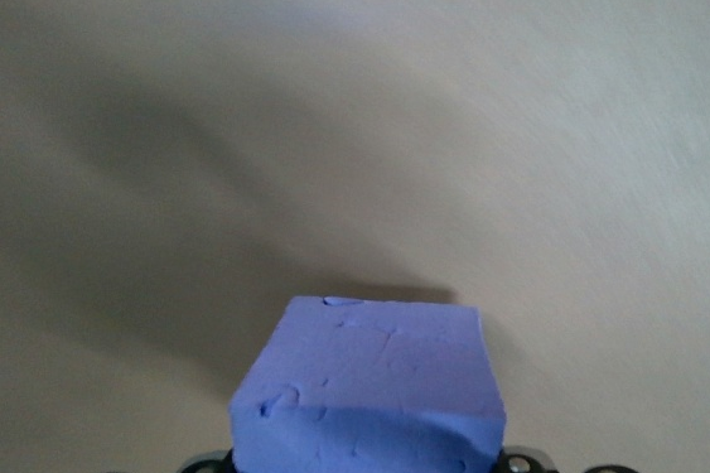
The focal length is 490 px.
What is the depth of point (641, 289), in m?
0.172
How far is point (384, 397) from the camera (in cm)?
10.9
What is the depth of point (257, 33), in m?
0.158
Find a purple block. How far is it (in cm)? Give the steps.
Location: (368, 410)
Edges: (231, 418), (505, 418)
Size in pixels = 505 - 231 = 274 px
Real size ≈ 6.0 cm
Depth = focal length × real size / size in pixels = 490 × 6.0 / 274 = 10.7 cm
